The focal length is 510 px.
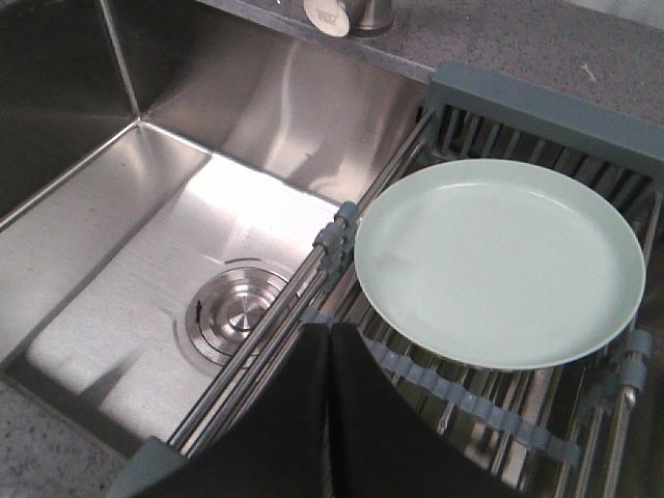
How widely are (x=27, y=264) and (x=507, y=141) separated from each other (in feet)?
1.48

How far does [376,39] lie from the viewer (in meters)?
0.45

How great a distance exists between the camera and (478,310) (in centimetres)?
31.5

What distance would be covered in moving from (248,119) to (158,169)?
0.13 meters

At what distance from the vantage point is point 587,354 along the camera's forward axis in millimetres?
274

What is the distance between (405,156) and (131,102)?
39.4 centimetres

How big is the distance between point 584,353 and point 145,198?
0.47 meters

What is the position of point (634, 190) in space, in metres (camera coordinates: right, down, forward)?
(0.210, -0.027, 0.365)

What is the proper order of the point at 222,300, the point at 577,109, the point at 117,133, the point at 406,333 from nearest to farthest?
the point at 406,333 < the point at 577,109 < the point at 222,300 < the point at 117,133

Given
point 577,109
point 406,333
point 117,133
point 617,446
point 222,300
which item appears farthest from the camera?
point 117,133

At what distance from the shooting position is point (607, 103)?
15.49 inches

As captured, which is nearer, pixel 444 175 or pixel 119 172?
pixel 444 175

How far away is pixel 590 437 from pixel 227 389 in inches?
7.07

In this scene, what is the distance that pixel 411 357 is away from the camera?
30.2cm

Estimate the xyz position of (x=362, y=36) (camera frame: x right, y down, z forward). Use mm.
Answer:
(24, -165, 444)

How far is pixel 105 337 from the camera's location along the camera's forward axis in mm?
463

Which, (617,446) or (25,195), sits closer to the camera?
(617,446)

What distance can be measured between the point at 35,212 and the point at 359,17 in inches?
15.12

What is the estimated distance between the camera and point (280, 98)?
509 mm

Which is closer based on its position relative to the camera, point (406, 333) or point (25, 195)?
point (406, 333)

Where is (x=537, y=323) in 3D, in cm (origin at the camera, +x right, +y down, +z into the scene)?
(11.9, 5.5, 30.3)

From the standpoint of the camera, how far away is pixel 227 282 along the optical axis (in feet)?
1.66

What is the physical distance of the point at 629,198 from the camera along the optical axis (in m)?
0.37
